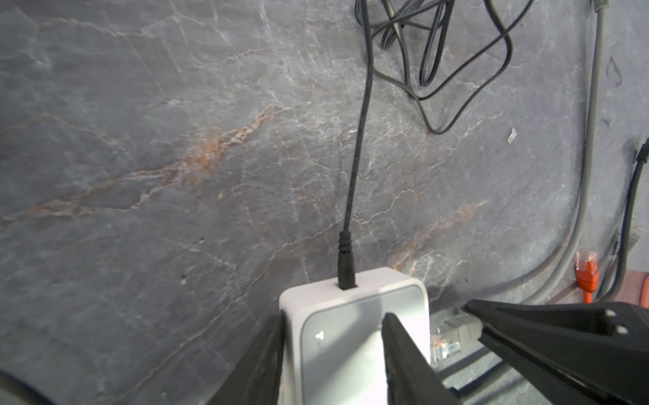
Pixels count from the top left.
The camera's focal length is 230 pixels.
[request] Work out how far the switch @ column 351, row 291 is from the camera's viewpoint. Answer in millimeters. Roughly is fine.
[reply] 100 millimetres.
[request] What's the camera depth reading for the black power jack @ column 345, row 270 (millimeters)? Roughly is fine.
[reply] 103 millimetres.
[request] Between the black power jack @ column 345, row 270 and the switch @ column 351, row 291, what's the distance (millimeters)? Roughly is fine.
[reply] 8 millimetres.
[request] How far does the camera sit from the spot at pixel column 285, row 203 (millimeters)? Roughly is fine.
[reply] 106 millimetres.
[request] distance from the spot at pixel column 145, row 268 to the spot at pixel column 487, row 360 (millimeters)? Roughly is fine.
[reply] 223 millimetres.
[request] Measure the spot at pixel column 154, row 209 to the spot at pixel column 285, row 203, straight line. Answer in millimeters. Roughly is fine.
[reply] 50 millimetres.
